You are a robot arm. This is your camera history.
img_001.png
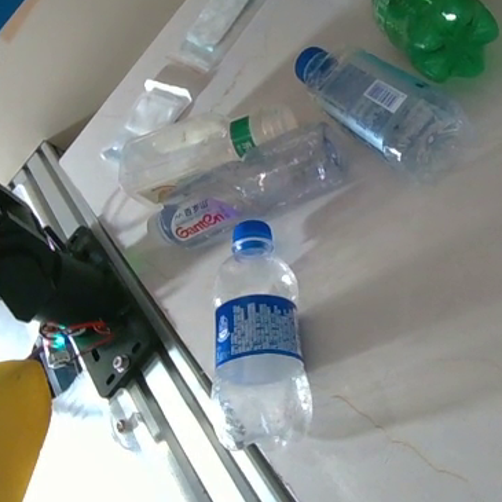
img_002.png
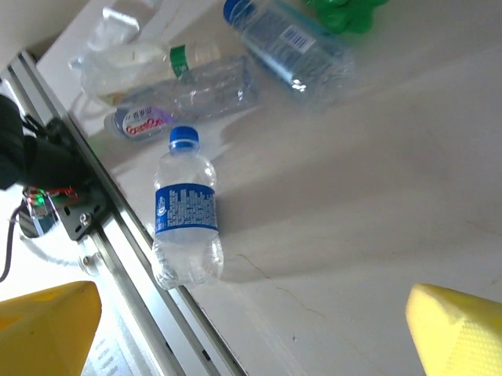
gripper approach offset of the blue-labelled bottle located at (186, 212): 6 inches
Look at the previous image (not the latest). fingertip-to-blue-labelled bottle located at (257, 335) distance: 10 inches
